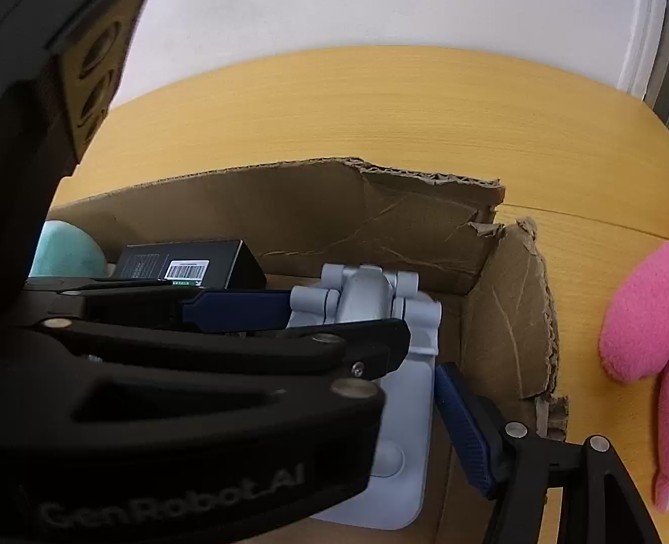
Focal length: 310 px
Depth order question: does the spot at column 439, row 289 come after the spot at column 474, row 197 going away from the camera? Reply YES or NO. YES.
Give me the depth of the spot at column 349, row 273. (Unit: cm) Its depth is about 13.3 centimeters.
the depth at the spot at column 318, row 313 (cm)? 12.8 centimeters from the camera.
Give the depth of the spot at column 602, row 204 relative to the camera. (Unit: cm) Approximately 18.3 centimeters.
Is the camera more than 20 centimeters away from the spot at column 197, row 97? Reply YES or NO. YES.
